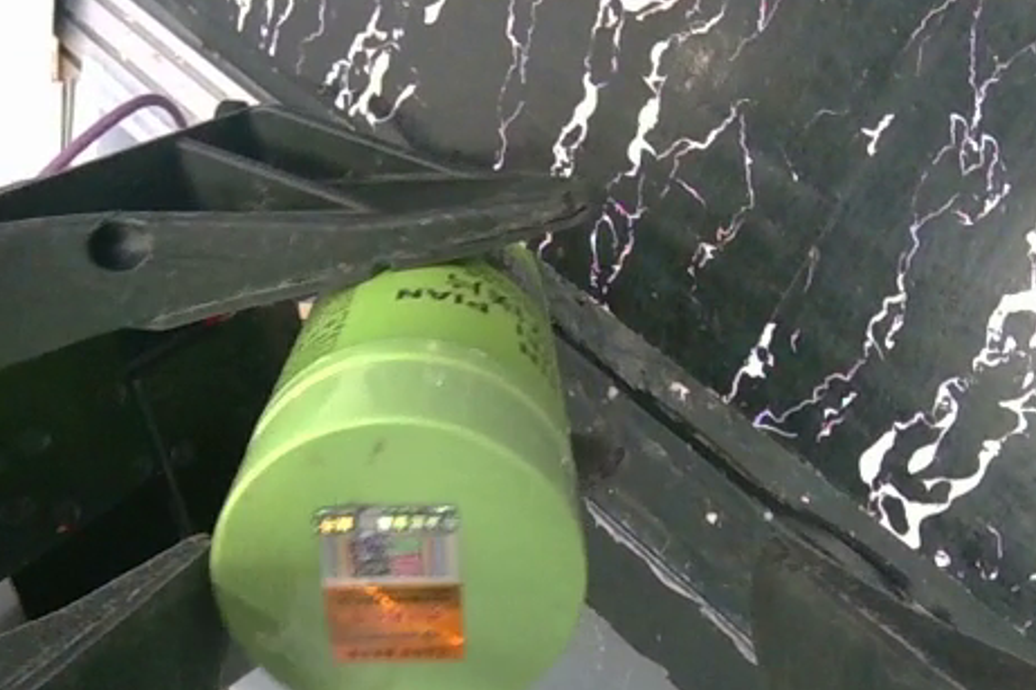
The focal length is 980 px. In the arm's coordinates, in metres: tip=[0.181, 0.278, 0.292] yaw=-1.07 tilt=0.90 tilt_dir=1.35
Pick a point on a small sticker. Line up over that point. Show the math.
Small sticker: at (389, 545)
Where the gripper would land: (488, 550)
Gap right in the image ≈ 0.005 m (measured parallel to the ground, though from here the point appears left of the landing spot)
Gap up in the image ≈ 0.011 m
Image right, in the arm's axes = (cos(yaw), sin(yaw)) = (cos(-1.07), sin(-1.07)) = (0.480, -0.877)
Image up, in the arm's axes = (-sin(yaw), cos(yaw)) = (0.877, 0.480)
Move = gap right * image right + gap up * image up = 0.005 * (0.480, -0.877) + 0.011 * (0.877, 0.480) = (0.012, 0.001) m
Goal = tip + move = (0.181, 0.278) + (0.012, 0.001) = (0.193, 0.279) m
Length of the move = sqrt(0.012^2 + 0.001^2) = 0.012 m
Lined up before the move (within 0.02 m)? 0.012 < 0.02, so yes
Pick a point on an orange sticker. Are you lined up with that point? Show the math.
Orange sticker: at (396, 623)
Where the gripper would land: (488, 550)
Gap right in the image ≈ 0.004 m
Gap up in the image ≈ -0.001 m
Image right, in the arm's axes = (cos(yaw), sin(yaw)) = (cos(-1.07), sin(-1.07)) = (0.480, -0.877)
Image up, in the arm's axes = (-sin(yaw), cos(yaw)) = (0.877, 0.480)
Move = gap right * image right + gap up * image up = 0.004 * (0.480, -0.877) + (-0.001) * (0.877, 0.480) = (0.001, -0.004) m
Goal = tip + move = (0.181, 0.278) + (0.001, -0.004) = (0.182, 0.274) m
Length of the move = sqrt(0.001^2 + (-0.004)^2) = 0.004 m
Lined up (within 0.02 m)? 0.004 < 0.02, so yes
